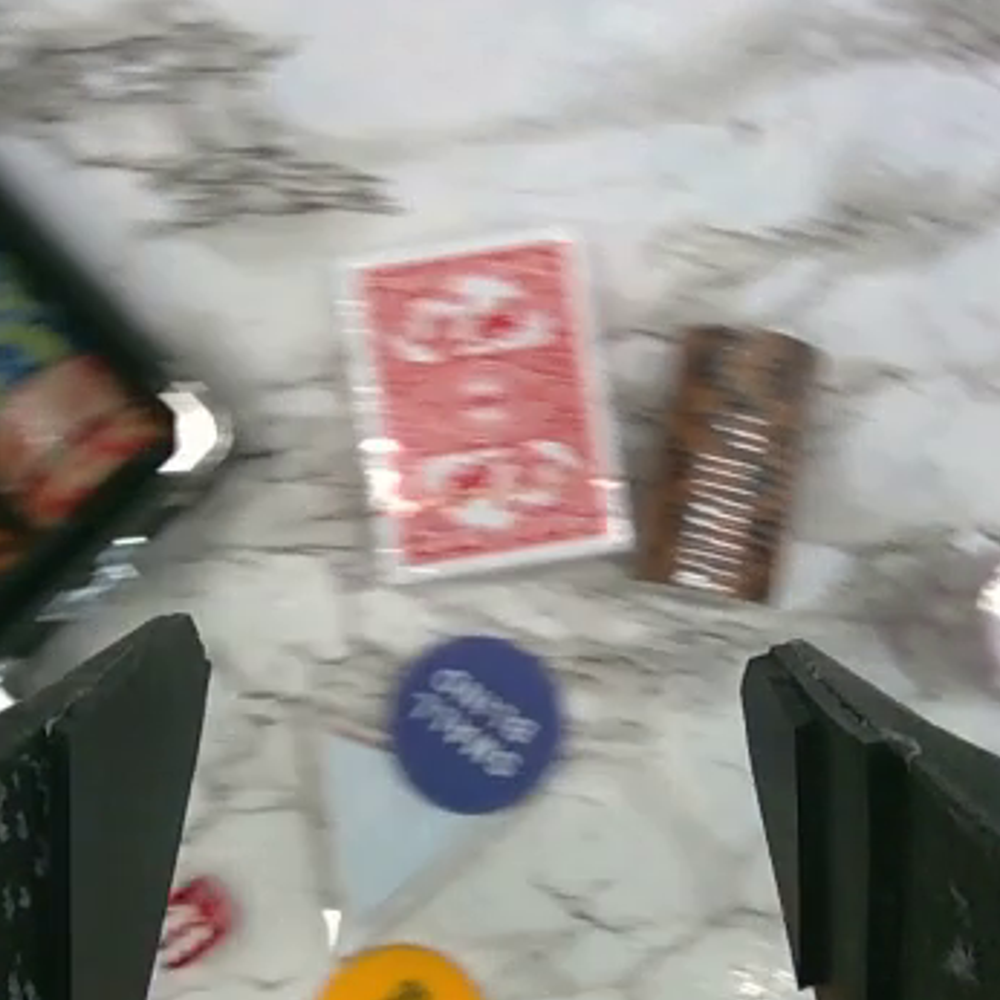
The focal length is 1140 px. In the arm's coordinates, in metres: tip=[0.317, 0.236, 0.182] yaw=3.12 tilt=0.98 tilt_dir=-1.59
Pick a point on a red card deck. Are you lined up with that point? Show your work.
Red card deck: at (492, 466)
Going straight down, the gripper lands at: (505, 664)
Offset right in the picture ≈ -0.003 m
Offset up in the picture ≈ 0.051 m
Picture right, in the arm's axes = (cos(yaw), sin(yaw)) = (cos(3.12), sin(3.12)) = (-1.000, 0.022)
Picture up, in the arm's axes = (-sin(yaw), cos(yaw)) = (-0.022, -1.000)
Move = offset right × picture right + offset up × picture up = -0.003 × (-1.000, 0.022) + 0.051 × (-0.022, -1.000) = (0.002, -0.051) m
Target = tip + move = (0.317, 0.236) + (0.002, -0.051) = (0.319, 0.185) m
Distance to move = √(0.002² + (-0.051)²) = 0.051 m
Lined up (within 0.02 m)? 0.051 ≥ 0.02, so no
